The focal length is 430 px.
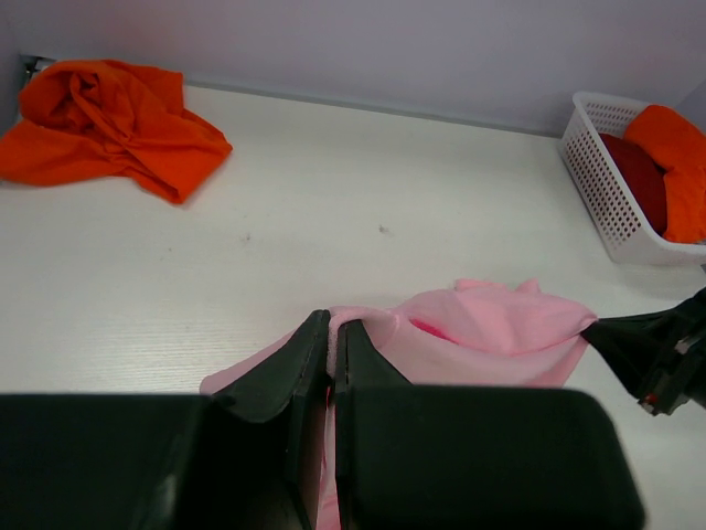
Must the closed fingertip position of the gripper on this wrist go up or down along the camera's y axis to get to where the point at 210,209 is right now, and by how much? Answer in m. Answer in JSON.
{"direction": "up", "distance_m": 0.099}

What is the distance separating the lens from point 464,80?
2.492ft

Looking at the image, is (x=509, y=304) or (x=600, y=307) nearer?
(x=509, y=304)

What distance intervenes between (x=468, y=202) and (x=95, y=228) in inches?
21.01

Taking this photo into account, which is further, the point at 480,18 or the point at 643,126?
the point at 643,126

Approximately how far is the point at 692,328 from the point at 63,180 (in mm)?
645

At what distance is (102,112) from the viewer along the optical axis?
0.531 m

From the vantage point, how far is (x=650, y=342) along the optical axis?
0.336 meters

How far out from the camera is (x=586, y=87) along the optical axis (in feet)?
2.643

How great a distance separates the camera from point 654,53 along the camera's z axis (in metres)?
0.762

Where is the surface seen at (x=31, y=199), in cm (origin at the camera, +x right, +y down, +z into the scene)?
(-37.6, -8.6, 50.5)

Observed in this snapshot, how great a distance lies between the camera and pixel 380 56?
2.301 ft

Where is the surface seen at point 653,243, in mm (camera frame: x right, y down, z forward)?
(443, -41, 619)

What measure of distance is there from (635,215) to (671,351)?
406mm

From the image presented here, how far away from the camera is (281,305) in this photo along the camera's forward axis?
521 mm

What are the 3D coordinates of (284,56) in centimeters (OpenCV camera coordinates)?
(-10.2, -34.1, 68.1)

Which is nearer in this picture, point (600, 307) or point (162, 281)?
point (162, 281)

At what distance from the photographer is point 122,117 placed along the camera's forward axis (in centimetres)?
54.2

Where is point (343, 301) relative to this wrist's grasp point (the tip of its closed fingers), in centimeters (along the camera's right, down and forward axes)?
(-0.1, 2.1, 39.5)

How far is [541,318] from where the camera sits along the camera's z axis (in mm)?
389

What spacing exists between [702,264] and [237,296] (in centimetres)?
81.9

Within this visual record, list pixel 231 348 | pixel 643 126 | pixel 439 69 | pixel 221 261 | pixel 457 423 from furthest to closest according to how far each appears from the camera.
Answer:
pixel 643 126
pixel 439 69
pixel 221 261
pixel 231 348
pixel 457 423

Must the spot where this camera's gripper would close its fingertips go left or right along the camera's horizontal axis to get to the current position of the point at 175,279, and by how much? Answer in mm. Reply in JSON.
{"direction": "left", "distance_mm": 196}

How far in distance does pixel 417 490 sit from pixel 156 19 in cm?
74.3

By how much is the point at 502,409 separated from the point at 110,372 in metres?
0.482

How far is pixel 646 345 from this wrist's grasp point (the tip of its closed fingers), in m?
0.314

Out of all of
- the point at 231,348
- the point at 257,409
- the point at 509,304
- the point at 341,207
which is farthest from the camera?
the point at 341,207
